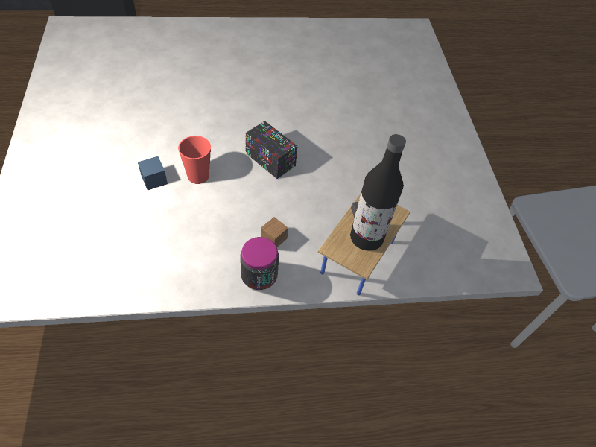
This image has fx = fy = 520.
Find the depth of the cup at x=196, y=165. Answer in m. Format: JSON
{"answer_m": 1.28}
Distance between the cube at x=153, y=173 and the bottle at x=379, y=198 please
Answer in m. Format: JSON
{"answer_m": 0.61}
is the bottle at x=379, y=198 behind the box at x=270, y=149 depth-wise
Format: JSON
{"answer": false}
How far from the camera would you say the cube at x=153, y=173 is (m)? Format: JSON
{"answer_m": 1.29}
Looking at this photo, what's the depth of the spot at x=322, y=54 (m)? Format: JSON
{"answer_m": 1.71}
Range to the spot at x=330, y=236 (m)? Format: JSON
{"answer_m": 1.14}
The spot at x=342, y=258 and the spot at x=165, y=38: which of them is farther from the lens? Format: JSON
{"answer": "spot at x=165, y=38"}
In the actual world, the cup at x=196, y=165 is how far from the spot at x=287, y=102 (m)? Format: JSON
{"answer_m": 0.42}
